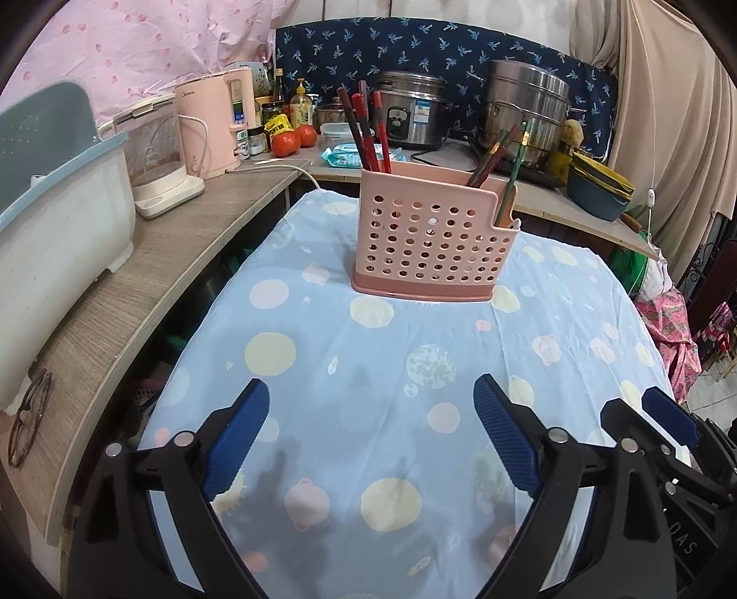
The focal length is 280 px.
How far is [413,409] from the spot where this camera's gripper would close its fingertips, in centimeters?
12.9

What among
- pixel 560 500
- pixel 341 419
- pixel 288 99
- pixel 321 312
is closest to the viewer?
pixel 560 500

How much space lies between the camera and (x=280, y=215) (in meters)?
0.573

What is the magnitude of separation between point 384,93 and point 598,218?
75.0cm

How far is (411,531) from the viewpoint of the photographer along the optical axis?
0.519 feet

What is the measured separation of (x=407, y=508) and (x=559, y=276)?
429 mm

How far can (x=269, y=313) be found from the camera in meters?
0.300

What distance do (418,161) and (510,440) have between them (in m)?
0.762

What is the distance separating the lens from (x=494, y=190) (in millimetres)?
306

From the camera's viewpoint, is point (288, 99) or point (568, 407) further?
point (288, 99)

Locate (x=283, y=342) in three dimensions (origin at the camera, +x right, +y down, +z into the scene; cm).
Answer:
(-8.7, 4.4, 27.6)

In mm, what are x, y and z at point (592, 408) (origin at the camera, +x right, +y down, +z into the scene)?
(253, 124, 229)

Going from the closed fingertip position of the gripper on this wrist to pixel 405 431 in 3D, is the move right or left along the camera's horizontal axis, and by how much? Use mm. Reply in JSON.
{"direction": "right", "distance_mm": 31}

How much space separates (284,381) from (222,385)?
0.063 metres

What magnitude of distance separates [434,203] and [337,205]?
0.277m

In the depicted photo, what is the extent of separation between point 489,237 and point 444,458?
0.228 meters

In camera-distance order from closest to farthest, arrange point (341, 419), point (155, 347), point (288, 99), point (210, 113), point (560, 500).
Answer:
point (560, 500)
point (341, 419)
point (210, 113)
point (155, 347)
point (288, 99)

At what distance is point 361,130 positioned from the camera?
0.220 m

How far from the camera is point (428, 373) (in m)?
0.264

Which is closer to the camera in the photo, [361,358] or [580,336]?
[361,358]

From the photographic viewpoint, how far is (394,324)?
30.6 centimetres

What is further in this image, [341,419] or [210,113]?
[210,113]

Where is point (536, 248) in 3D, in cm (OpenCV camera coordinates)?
(31.6, -9.5, 46.4)

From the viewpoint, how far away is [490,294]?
1.148 ft

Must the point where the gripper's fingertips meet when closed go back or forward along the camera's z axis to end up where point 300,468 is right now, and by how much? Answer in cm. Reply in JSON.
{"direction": "forward", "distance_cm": 6.0}

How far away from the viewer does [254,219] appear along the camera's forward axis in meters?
0.488

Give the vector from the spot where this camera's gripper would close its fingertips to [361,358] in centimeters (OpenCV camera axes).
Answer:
(-0.7, 2.3, 14.1)
